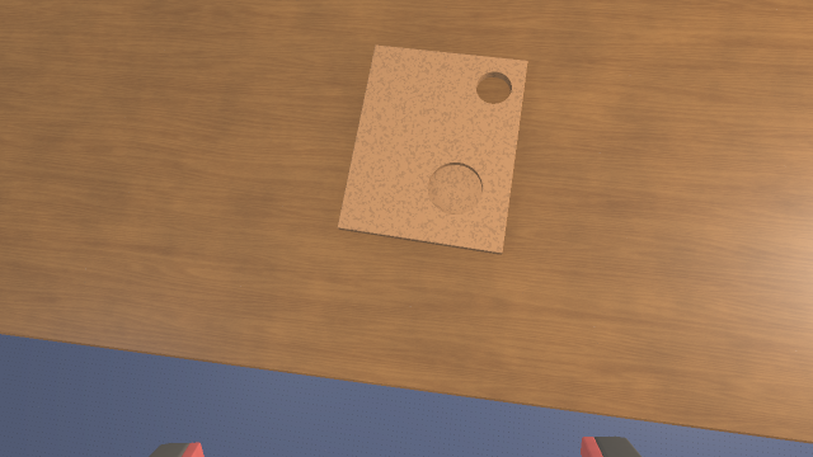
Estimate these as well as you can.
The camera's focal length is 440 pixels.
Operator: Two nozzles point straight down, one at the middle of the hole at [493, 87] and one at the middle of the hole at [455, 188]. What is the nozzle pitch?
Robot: 104mm
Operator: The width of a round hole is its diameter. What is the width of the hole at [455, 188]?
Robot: 49mm
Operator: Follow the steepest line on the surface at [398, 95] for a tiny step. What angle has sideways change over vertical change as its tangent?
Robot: 90 degrees
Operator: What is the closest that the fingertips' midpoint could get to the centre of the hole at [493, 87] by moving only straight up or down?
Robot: 247mm
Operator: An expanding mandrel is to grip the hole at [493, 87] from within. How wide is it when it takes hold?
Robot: 33mm
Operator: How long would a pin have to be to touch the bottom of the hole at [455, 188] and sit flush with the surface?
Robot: 7mm
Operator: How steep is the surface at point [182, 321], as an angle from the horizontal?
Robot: 0 degrees
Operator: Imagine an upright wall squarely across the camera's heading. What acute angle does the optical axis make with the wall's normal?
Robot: 77 degrees
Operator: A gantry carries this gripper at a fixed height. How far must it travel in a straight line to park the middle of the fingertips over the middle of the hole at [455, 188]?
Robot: 144mm
